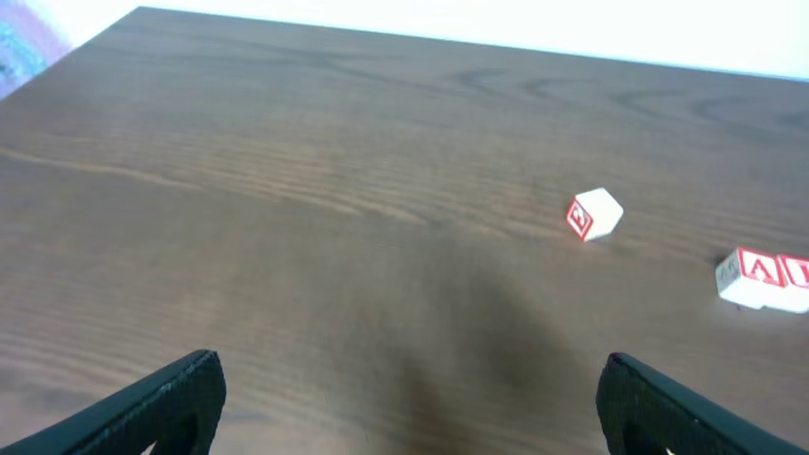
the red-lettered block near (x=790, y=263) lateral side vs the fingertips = right
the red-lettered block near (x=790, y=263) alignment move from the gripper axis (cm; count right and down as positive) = 30, 9
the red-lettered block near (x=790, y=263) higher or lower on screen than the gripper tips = higher
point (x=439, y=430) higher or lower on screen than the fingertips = lower
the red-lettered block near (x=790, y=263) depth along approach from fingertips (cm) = 20
